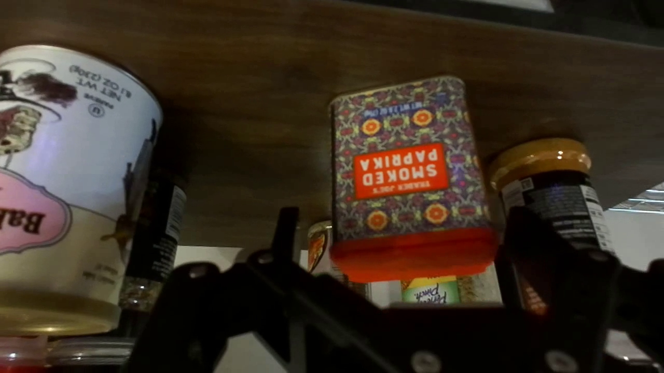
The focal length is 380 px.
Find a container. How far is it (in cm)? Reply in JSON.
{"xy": [413, 232], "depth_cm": 13.9}
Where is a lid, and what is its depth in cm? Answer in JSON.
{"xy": [547, 154], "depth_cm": 20.8}
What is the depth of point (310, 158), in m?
0.23
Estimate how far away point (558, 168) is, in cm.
20.5
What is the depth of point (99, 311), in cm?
13.2
